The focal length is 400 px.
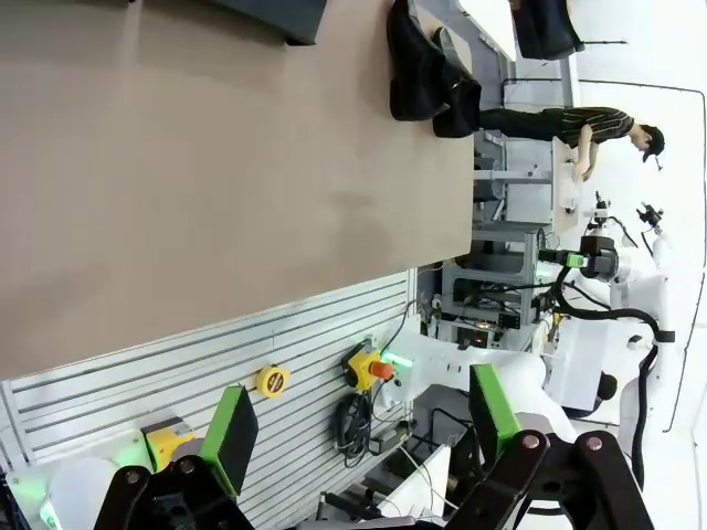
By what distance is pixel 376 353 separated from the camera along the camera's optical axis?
906mm

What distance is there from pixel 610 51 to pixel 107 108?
4602mm

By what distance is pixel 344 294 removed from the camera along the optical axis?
894 millimetres

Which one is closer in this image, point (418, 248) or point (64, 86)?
point (64, 86)

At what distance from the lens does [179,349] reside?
0.58 meters

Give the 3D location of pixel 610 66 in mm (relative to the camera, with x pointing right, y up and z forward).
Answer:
(2661, 2131, 3190)

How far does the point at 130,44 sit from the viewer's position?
331mm

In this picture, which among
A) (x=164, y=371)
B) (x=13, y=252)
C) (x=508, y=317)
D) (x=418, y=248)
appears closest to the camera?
(x=13, y=252)

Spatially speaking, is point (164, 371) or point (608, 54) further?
point (608, 54)

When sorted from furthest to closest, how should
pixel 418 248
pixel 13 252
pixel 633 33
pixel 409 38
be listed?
pixel 633 33 > pixel 418 248 > pixel 409 38 > pixel 13 252

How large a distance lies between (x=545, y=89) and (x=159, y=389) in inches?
172.31

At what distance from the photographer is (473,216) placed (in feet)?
10.63

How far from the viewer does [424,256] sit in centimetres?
87.9

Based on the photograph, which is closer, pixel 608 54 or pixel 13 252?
pixel 13 252

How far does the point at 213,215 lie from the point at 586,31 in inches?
182.01

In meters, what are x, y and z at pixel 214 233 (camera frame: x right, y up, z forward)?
(-0.167, 0.046, 0.461)

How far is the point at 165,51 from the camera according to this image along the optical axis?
0.37 m

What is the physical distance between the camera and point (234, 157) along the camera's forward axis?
1.536 feet

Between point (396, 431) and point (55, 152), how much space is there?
1087 millimetres

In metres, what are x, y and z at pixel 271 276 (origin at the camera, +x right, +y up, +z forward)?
(-0.113, -0.007, 0.539)

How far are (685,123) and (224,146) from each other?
4.33 m

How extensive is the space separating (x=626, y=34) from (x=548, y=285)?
3.10 m

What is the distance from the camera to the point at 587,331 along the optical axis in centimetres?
263.9
